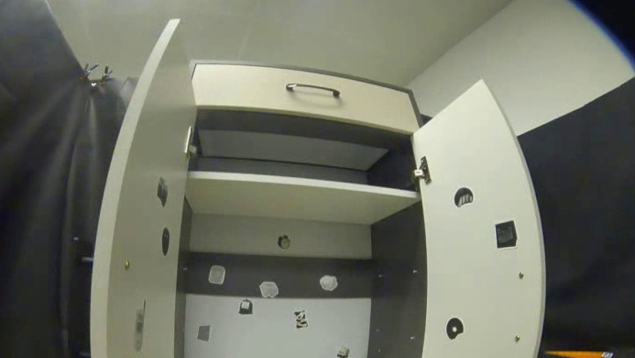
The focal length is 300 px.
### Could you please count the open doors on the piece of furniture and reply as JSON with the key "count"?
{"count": 2}

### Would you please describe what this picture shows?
It shows a pale cabinet with its doors standing open, a closed drawer at the top, a shelf inside, and small black, grey and white stickers on the doors and the inside back, with black material on both sides.

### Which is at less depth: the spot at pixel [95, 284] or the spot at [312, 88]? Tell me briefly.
The spot at pixel [95, 284], it seems.

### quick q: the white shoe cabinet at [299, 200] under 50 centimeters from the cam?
Nope

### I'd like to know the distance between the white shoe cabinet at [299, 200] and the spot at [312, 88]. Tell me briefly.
28.0 centimeters or so.

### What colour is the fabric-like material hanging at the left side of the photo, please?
It is black.

